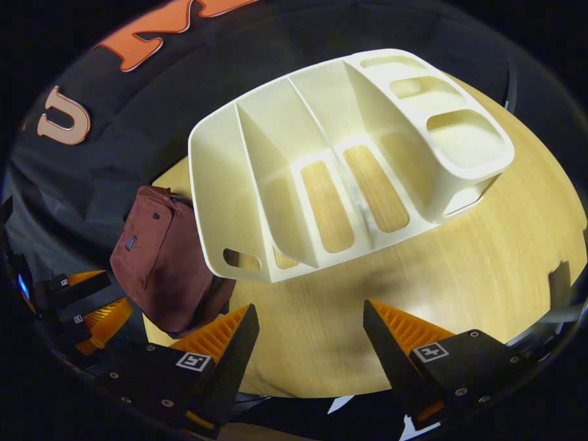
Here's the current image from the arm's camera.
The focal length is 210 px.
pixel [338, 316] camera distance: 25.9 cm
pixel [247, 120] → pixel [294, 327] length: 36.0 cm
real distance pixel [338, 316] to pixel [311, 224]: 16.5 cm
